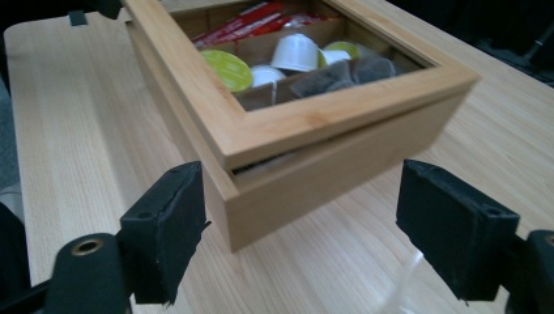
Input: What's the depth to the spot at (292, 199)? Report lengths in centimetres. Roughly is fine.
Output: 20 centimetres
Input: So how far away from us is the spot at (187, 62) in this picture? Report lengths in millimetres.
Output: 181 millimetres
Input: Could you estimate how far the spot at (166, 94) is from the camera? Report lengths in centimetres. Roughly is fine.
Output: 21 centimetres
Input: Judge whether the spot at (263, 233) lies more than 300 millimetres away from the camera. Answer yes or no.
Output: no
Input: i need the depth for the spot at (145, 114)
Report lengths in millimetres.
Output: 295 millimetres
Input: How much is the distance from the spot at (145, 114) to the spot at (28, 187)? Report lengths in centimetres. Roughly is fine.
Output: 12 centimetres
